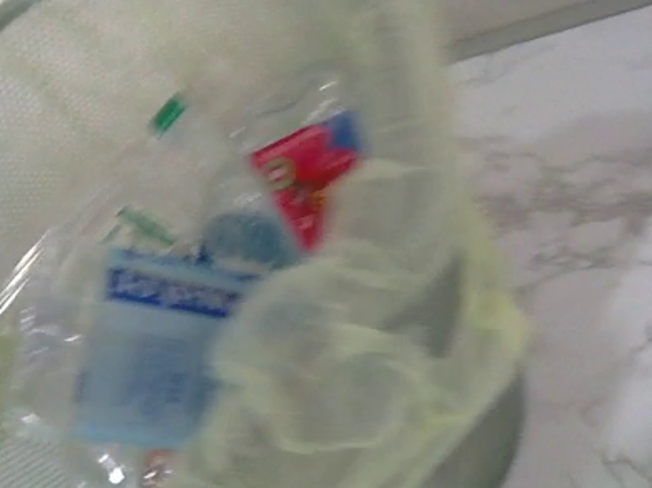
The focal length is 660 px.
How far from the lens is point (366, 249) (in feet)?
0.490

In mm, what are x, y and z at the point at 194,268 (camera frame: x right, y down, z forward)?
(-43, 8, 220)

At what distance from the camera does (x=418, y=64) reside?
0.602 feet

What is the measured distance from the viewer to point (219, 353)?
0.148 m

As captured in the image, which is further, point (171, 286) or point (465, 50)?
point (465, 50)

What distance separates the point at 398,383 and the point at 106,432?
0.099m

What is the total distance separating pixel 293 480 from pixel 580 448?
28.2 cm

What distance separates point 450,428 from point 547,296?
22.0cm

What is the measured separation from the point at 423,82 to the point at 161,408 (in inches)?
4.92

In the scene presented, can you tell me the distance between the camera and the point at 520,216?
459 mm

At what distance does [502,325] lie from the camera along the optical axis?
0.253 meters

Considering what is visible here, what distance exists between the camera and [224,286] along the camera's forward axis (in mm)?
220

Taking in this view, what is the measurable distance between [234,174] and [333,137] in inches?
2.29

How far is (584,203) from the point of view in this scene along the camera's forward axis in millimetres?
442

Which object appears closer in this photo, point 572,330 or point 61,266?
point 61,266

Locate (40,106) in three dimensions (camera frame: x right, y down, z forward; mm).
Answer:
(-138, -67, 334)

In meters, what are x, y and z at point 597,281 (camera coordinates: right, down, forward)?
(0.176, 0.024, 0.412)

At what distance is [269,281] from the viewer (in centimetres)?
14.8

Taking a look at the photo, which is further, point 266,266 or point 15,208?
point 15,208

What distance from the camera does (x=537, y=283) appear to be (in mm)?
431

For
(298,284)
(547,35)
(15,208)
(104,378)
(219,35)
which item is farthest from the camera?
(547,35)

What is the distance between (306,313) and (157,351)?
8.0 centimetres

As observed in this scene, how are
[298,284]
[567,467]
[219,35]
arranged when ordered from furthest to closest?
1. [567,467]
2. [219,35]
3. [298,284]
